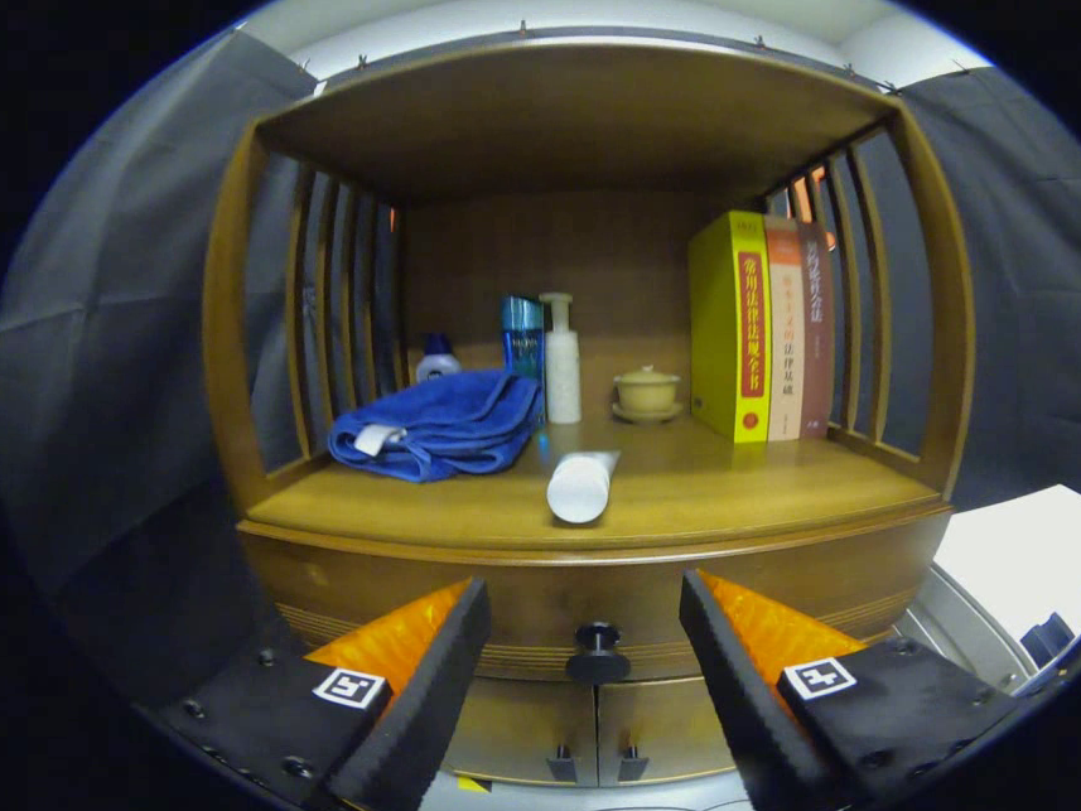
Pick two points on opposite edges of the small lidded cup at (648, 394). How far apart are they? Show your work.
True size ≈ 7.7 cm
Endpoints: (613, 394), (677, 394)
Size in the image = 677 - 613 = 64 px
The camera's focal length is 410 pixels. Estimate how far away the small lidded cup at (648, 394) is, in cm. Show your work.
Depth = focal length · true size / size in the image = 410 · 7.7 / 64 = 49.3 cm
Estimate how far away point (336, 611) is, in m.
0.231
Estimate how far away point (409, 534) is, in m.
0.230
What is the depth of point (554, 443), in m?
0.424
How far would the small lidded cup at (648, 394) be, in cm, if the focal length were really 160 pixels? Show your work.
Depth = focal length · true size / size in the image = 160 · 7.7 / 64 = 19.2 cm
